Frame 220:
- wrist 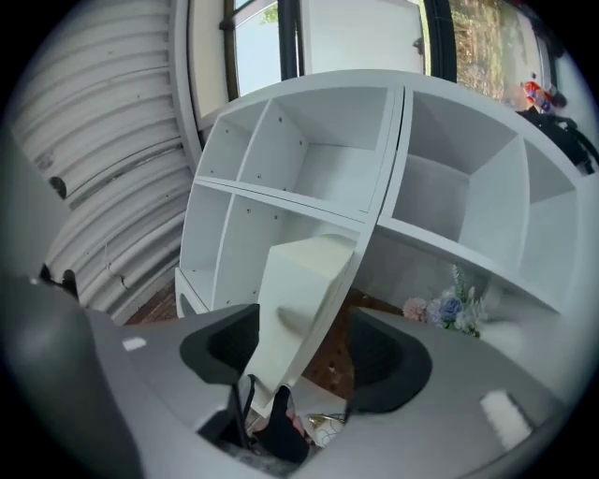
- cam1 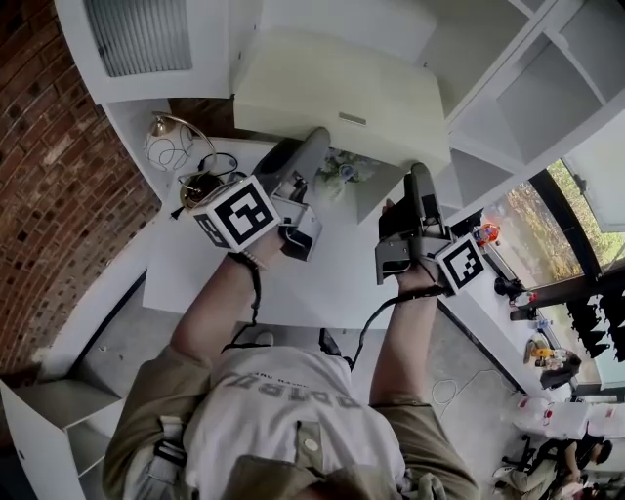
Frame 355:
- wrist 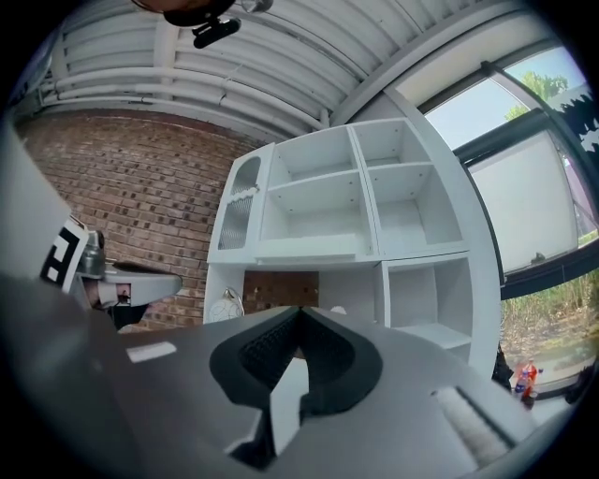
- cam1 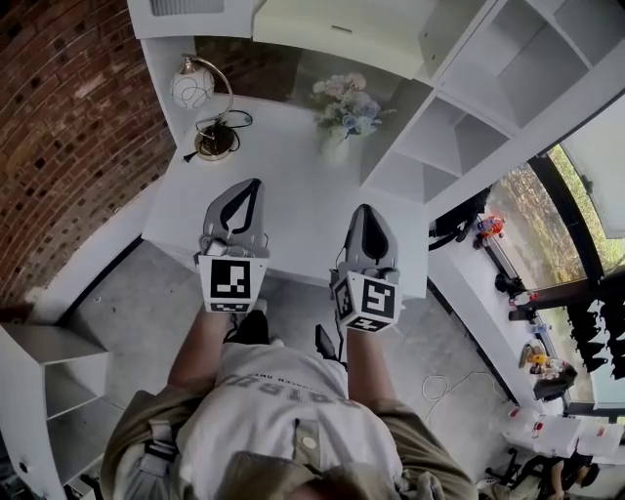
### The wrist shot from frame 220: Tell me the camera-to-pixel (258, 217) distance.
417 mm

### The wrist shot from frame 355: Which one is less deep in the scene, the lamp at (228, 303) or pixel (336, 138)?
The lamp at (228, 303)

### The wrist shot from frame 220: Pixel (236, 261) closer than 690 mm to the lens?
Yes

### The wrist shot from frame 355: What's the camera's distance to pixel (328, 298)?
1011 mm

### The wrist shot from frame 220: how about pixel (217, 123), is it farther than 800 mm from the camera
No

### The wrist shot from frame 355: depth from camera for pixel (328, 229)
682 mm

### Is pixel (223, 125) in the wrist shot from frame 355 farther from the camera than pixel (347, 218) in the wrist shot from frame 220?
Yes

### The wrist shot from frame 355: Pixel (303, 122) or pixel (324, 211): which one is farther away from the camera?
Pixel (303, 122)

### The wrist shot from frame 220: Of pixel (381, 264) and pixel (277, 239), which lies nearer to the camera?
Pixel (277, 239)

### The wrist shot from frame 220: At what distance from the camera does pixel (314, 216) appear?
227 mm

